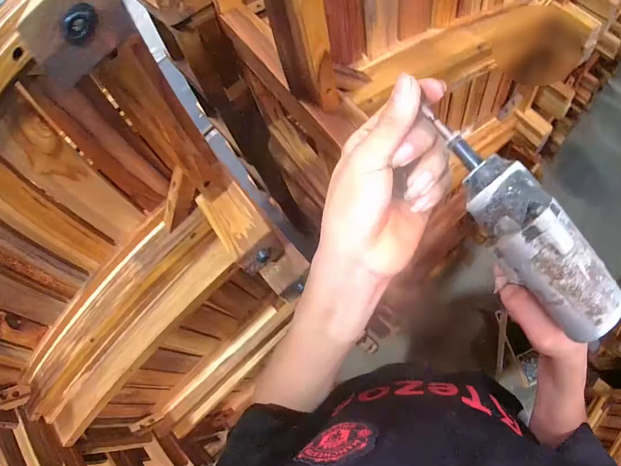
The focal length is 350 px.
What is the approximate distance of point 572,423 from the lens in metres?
0.259

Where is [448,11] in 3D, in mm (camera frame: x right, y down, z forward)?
(163, -297, 374)

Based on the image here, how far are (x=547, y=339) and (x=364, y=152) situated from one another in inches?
6.96

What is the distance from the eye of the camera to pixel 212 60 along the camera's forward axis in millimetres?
721

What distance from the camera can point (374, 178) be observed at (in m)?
0.207

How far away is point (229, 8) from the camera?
0.513m

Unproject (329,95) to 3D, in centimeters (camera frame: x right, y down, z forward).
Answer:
(1.4, -13.9, 34.0)

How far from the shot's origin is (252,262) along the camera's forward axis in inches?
13.00

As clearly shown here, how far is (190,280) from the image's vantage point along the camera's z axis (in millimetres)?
380

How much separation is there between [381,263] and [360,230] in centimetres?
2.8

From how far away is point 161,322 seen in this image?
1.214ft

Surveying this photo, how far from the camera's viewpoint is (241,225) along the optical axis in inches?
12.88

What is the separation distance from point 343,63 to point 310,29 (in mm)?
113

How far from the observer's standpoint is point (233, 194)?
0.345m

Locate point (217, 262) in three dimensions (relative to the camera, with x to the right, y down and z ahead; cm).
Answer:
(-10.4, 3.2, 38.0)
